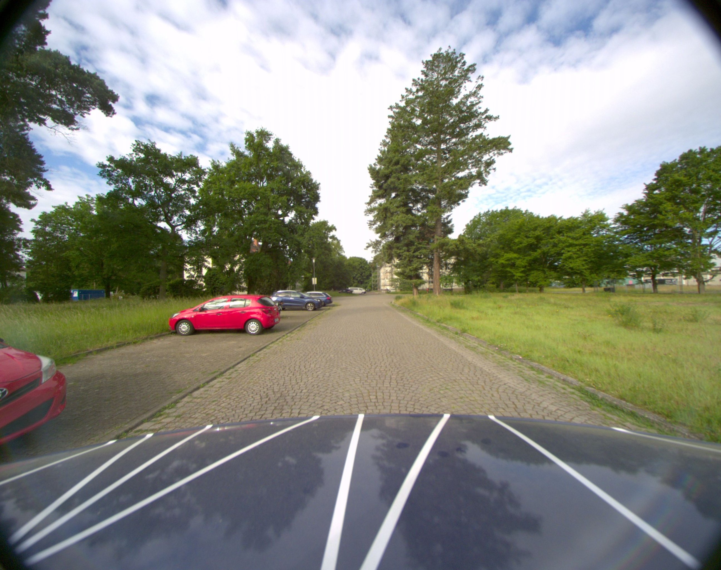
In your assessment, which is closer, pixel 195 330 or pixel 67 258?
pixel 195 330

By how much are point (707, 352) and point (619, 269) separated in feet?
90.8

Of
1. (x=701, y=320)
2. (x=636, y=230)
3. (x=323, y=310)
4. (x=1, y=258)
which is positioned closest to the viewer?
(x=701, y=320)

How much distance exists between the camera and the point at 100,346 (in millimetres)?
7326

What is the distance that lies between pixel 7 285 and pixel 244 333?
49.3 meters

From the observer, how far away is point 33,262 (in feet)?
115

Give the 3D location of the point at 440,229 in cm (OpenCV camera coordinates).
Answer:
(939, -701, 3041)

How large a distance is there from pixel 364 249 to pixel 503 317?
26.3 metres

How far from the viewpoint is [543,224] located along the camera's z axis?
32976 mm

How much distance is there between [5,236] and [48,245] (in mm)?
3574

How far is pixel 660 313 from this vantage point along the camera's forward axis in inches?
448

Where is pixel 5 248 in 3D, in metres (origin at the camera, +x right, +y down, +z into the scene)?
(-46.07, -5.07, 32.73)

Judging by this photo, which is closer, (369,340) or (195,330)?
(369,340)

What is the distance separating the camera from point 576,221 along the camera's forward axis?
29920 millimetres

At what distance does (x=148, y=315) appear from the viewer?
977 cm

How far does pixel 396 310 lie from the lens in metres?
19.2

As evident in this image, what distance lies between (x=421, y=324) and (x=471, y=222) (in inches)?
2034

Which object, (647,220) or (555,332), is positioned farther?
(647,220)

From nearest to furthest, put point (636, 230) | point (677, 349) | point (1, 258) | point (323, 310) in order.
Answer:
point (677, 349)
point (323, 310)
point (636, 230)
point (1, 258)

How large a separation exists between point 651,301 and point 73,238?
205 feet

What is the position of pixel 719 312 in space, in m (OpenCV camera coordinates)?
(15.94, 1.08, 11.29)

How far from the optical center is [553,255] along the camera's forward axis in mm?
31203

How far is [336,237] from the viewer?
76.0 metres
